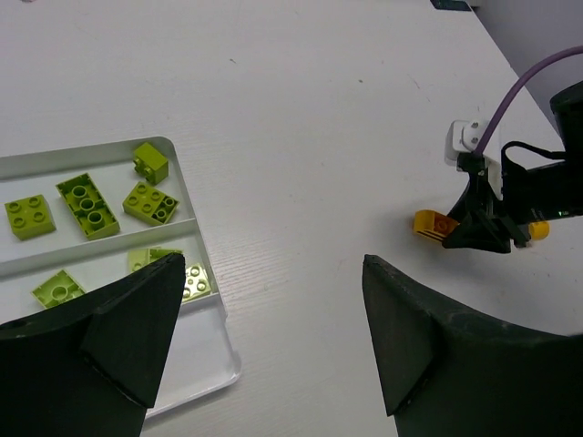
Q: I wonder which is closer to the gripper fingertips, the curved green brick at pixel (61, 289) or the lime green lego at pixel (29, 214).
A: curved green brick
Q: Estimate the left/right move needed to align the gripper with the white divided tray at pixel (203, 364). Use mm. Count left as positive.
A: +73
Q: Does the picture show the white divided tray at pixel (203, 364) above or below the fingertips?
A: below
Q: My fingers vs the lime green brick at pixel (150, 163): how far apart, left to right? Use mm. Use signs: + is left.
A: +137
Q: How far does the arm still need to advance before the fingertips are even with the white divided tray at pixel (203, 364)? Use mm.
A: 28
